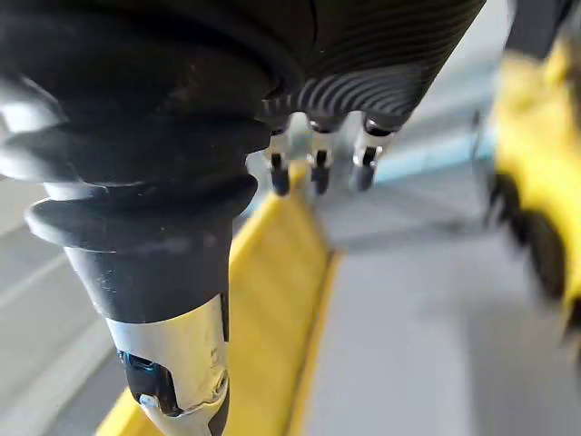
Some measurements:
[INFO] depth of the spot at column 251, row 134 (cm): 6.3
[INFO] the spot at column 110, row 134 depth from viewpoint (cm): 4.6
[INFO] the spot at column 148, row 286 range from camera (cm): 6.5
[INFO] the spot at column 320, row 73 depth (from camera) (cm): 7.6
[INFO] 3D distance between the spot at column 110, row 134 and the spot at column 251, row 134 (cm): 2.8
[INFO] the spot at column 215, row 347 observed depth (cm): 8.3
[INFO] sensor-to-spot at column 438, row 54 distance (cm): 7.1
